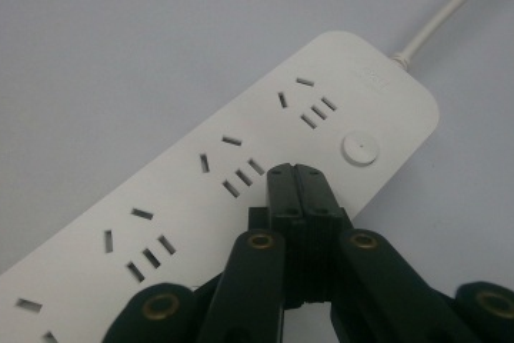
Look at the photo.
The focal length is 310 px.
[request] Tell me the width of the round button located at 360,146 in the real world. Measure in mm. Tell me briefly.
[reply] The round button located at 360,146 is roughly 14 mm across.
